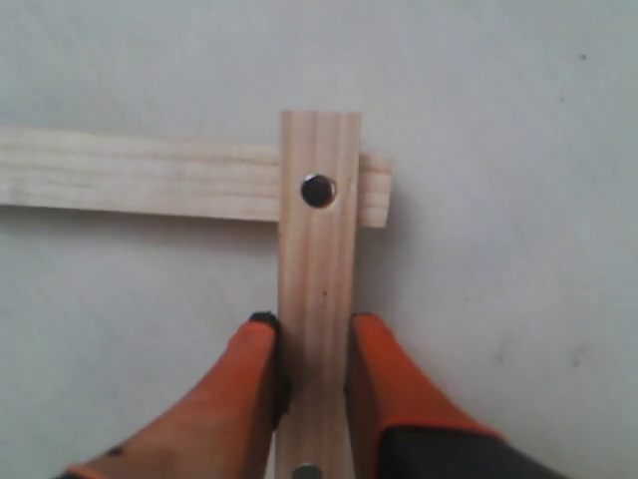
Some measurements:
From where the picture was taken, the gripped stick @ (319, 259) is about 0.106 m away.
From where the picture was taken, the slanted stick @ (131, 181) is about 0.113 m away.
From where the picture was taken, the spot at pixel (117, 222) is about 0.135 m away.
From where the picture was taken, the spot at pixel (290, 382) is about 0.084 m away.
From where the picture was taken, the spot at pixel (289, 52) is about 0.130 m away.
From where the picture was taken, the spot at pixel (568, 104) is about 0.144 m away.
